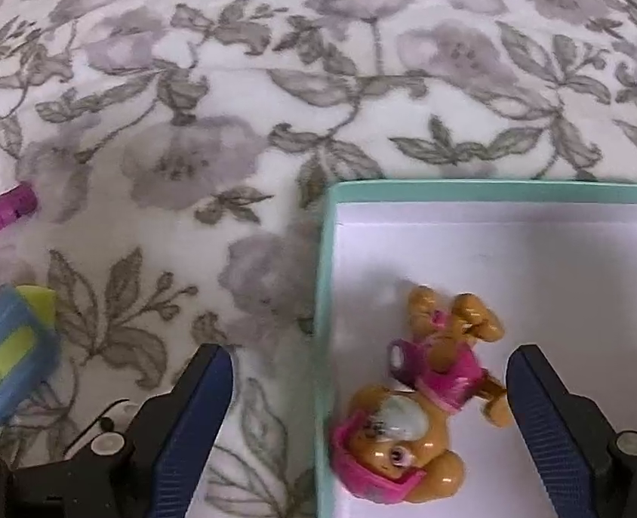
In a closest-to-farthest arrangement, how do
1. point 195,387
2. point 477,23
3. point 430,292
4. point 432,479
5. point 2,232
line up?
1. point 195,387
2. point 432,479
3. point 430,292
4. point 2,232
5. point 477,23

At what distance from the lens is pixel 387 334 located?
0.18 metres

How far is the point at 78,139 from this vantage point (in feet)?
0.76

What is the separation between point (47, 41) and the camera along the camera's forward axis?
10.60 inches

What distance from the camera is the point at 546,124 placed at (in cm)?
22.5

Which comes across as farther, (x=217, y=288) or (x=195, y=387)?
(x=217, y=288)

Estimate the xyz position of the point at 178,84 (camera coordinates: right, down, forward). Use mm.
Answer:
(-81, -97, 242)

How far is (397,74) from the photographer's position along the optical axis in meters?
0.24

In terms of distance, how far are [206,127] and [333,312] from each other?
117 mm

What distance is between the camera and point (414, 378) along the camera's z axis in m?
0.15

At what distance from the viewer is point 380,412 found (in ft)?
0.46

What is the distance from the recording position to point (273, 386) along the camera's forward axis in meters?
0.18

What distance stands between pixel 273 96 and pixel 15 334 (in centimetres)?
17.4

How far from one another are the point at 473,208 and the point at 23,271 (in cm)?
22.1

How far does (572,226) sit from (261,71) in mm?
184

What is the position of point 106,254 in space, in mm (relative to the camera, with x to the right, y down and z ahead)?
(-101, -1, 205)

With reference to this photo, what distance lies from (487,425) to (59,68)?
0.32m

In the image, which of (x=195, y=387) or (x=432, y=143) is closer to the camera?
(x=195, y=387)

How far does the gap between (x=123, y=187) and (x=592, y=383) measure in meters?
0.24

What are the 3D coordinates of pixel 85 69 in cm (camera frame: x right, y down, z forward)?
(-15.2, -11.7, 25.2)

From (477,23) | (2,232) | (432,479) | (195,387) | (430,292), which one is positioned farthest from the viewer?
(477,23)

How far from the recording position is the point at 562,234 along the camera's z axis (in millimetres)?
197

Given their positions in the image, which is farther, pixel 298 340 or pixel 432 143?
pixel 432 143
